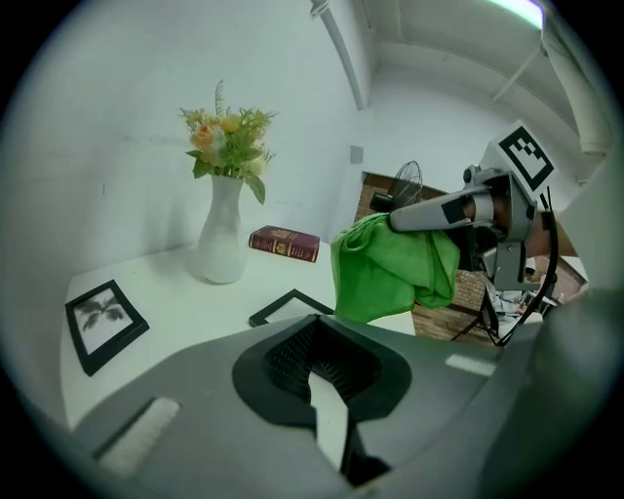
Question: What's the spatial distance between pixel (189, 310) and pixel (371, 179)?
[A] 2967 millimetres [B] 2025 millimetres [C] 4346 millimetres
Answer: [B]

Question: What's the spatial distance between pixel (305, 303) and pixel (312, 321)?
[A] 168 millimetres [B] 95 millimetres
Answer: [A]

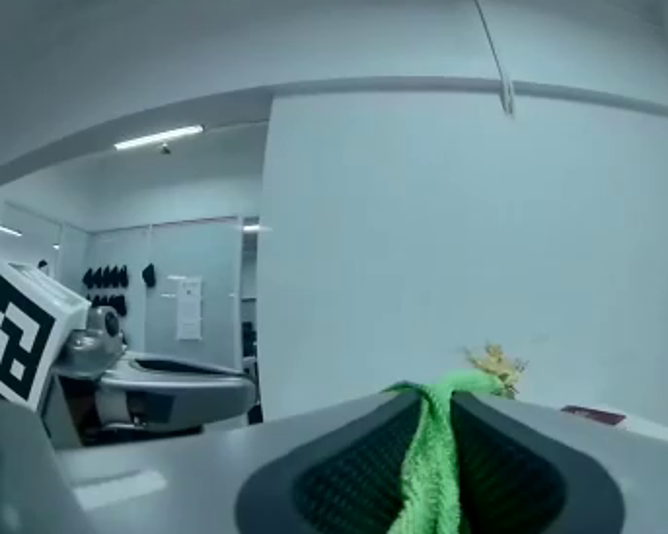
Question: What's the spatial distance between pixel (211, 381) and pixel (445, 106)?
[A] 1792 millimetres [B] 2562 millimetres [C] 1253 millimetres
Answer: [C]

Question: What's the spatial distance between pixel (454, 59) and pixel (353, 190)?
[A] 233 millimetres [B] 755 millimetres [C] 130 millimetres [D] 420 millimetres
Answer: [B]

